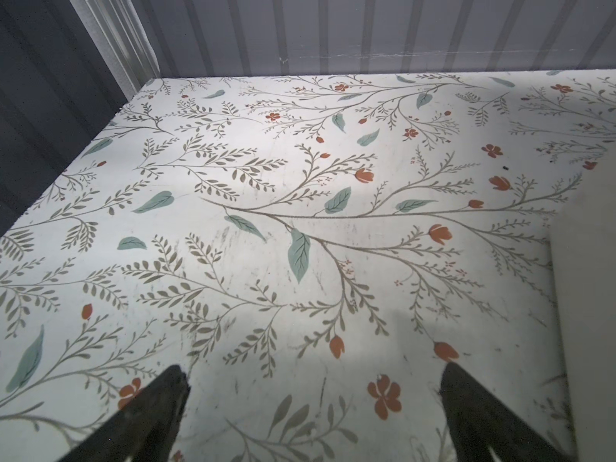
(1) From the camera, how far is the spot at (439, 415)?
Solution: That's 12.0 centimeters.
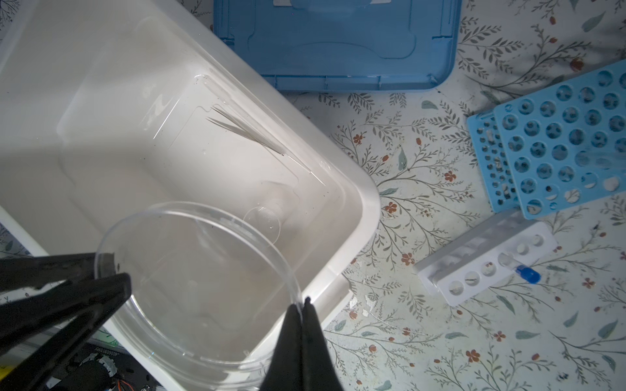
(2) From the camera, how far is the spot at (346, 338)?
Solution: That's 34.3 centimeters.
